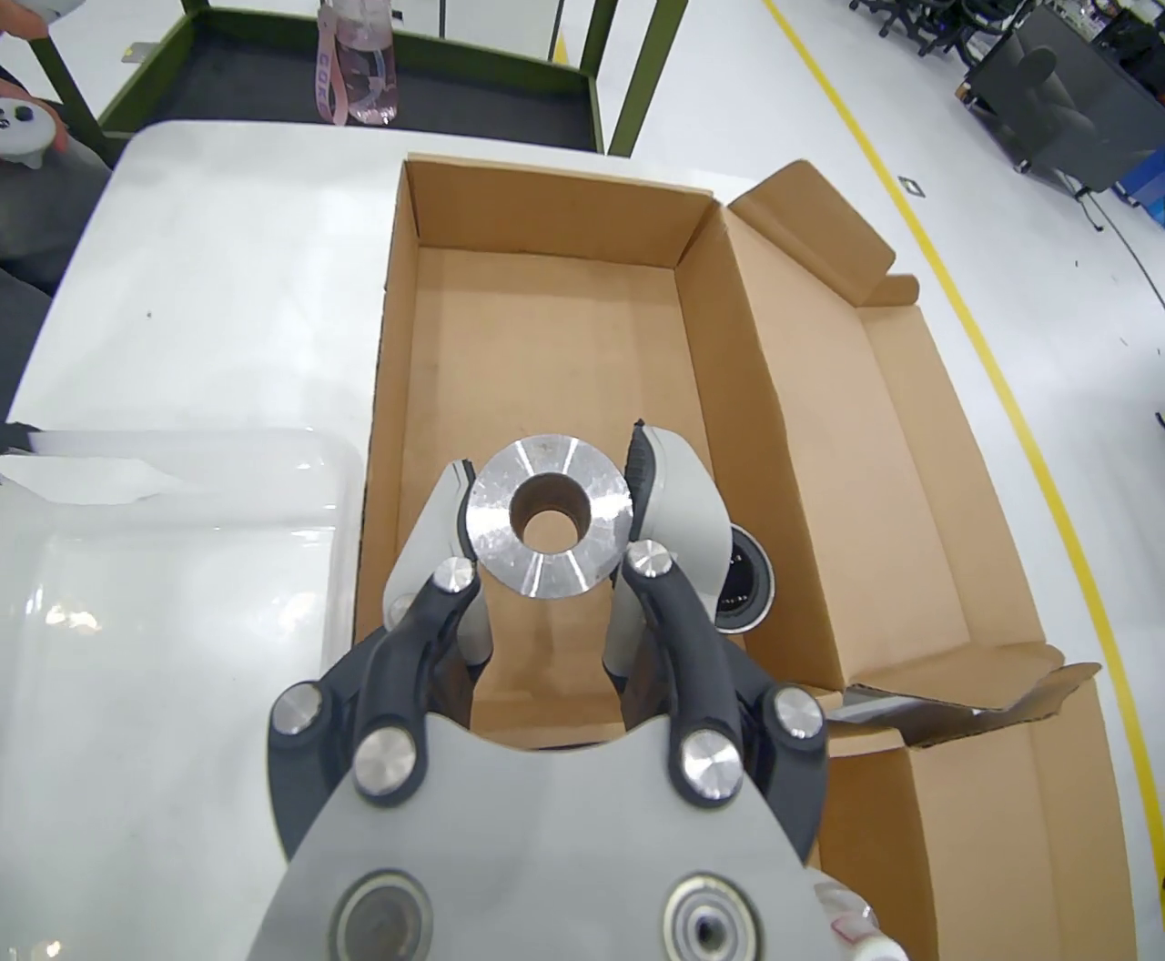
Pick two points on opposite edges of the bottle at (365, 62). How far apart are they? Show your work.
Physical size ≈ 10.2 cm
Edge pixels: (318, 62), (394, 62)
Size in pixels = 394 - 318 = 76 px
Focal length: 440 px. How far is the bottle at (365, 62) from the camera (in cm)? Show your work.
Distance = focal length * physical size / size in pixels = 440 * 10.2 / 76 = 59.1 cm
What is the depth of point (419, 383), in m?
0.278
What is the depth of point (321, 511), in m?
0.240
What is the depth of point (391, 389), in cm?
23.1
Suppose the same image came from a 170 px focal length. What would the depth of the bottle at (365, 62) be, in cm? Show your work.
Distance = focal length * physical size / size in pixels = 170 * 10.2 / 76 = 22.8 cm
